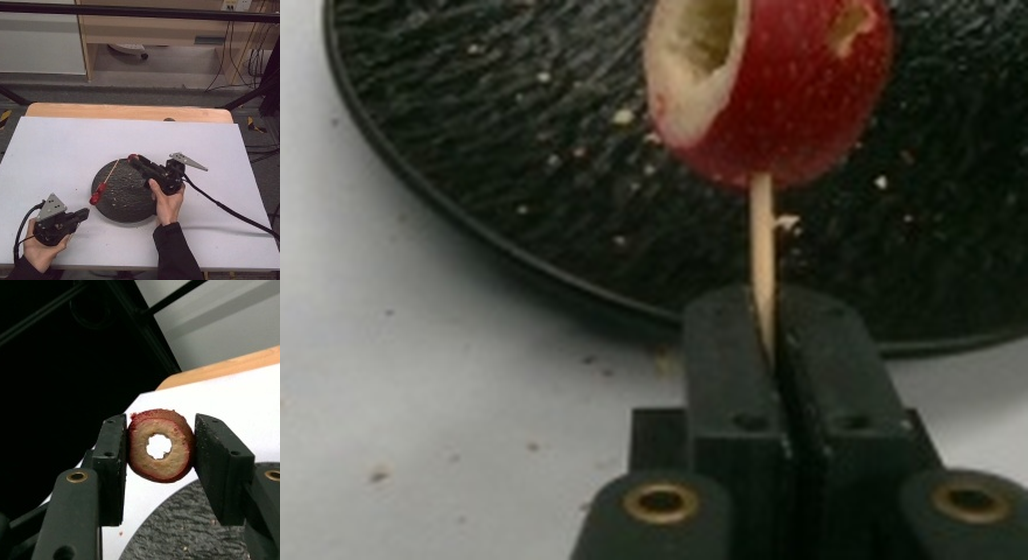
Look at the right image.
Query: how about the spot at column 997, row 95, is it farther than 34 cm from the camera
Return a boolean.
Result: False
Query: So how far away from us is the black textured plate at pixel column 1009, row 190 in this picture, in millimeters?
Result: About 206 mm
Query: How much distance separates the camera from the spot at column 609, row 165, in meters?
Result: About 0.194 m
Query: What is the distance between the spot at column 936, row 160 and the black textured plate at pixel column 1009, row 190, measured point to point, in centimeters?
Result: About 1.8 cm
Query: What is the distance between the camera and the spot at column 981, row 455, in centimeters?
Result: About 17.2 cm
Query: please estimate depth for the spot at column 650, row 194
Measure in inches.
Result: About 7.5 in
